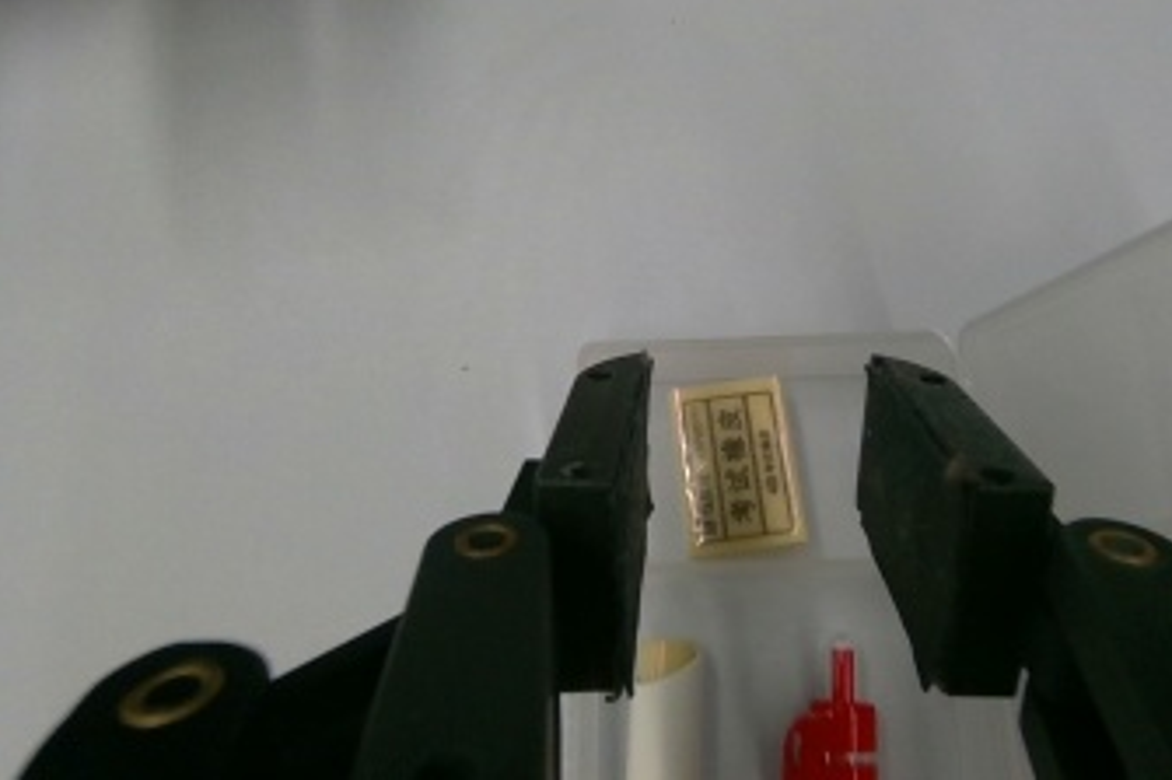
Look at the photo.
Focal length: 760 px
measured depth of the white tube seen at (669,711) (inches) ... 5.1
the small eraser seen at (739,466) length (inches) ... 1.2
the small eraser seen at (739,466) width (real) (inches) ... 0.7
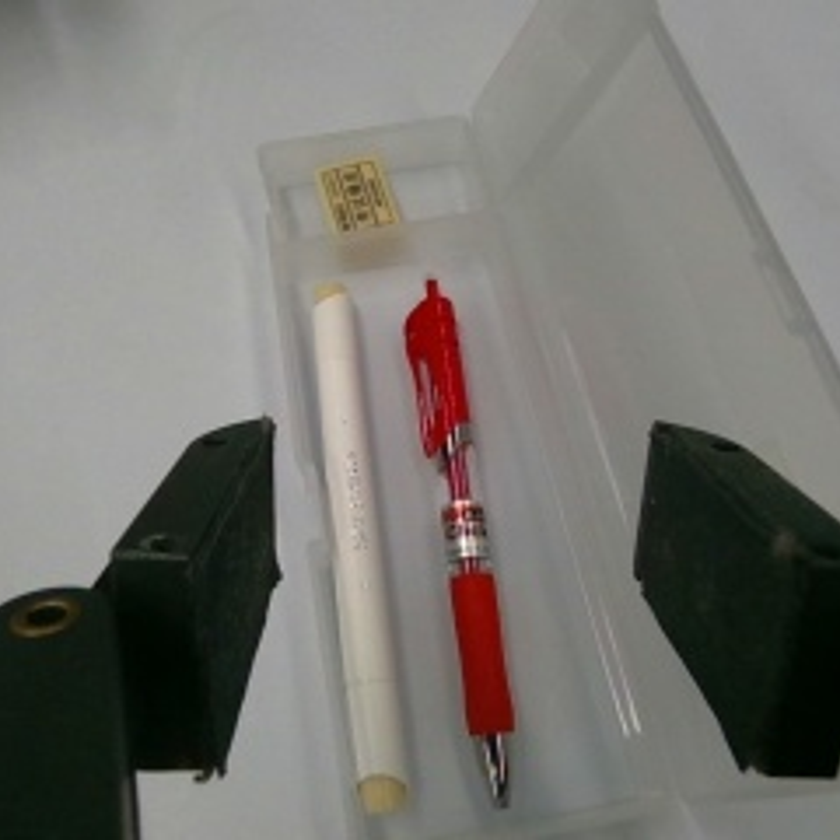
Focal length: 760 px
measured depth of the white pen seen at (355,526) (inches) ... 8.1
the small yellowish eraser seen at (351,190) width (real) (inches) ... 0.9
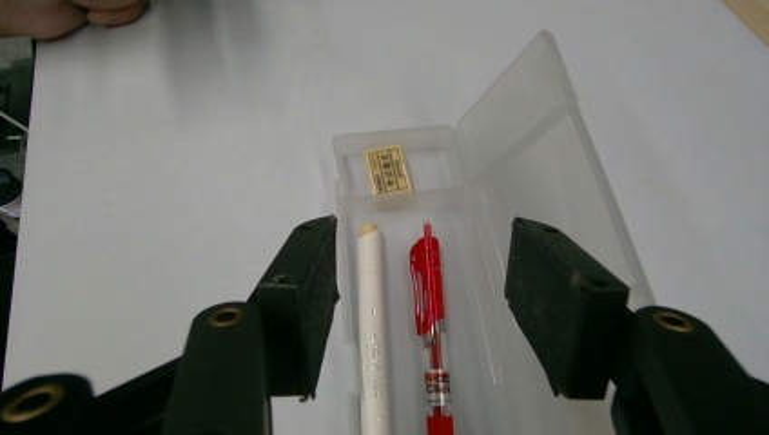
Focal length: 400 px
measured depth of the red pen seen at (434,307) (inches) ... 7.6
